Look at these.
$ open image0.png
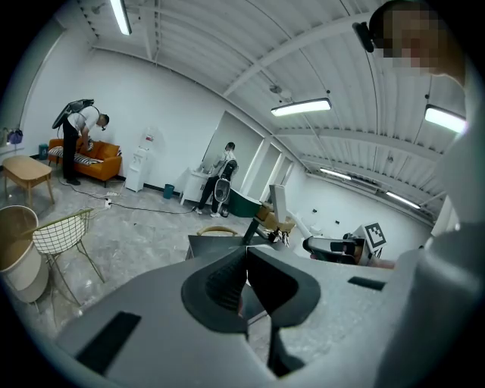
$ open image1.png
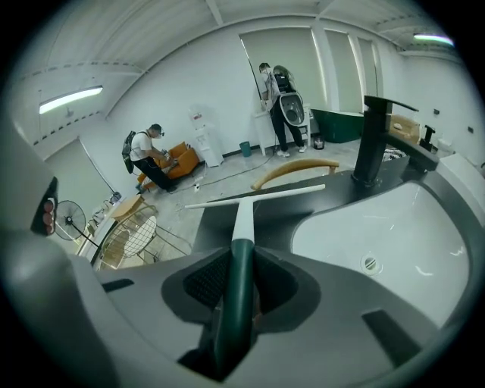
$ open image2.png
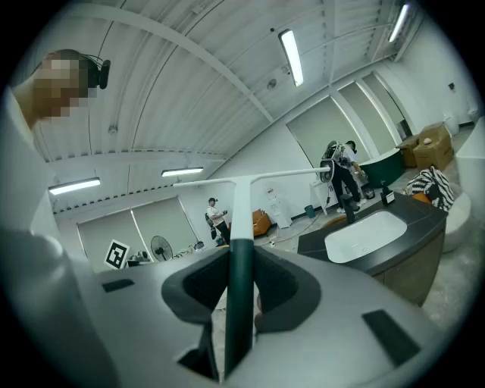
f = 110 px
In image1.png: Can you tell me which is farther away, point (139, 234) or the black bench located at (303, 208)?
point (139, 234)
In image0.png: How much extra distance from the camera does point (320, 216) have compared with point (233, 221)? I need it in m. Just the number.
1.36
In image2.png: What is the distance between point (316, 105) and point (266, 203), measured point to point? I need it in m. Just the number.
3.07
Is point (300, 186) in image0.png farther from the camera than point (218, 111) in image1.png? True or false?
true
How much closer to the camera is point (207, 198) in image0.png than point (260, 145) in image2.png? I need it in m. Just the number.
0.80
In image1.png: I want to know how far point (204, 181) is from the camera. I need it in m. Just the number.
2.06
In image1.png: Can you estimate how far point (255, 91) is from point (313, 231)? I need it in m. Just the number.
2.55
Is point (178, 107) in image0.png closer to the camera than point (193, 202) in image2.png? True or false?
true
